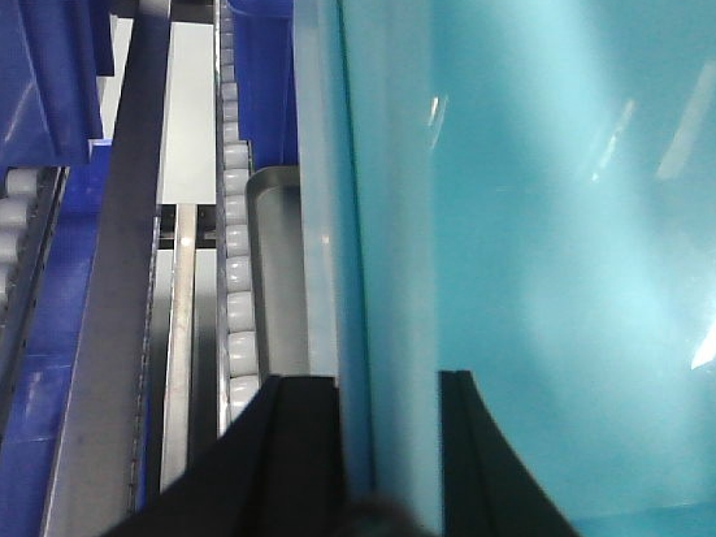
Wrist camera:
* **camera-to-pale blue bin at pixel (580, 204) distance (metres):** 0.235
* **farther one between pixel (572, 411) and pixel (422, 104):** pixel (572, 411)
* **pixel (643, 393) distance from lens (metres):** 0.229
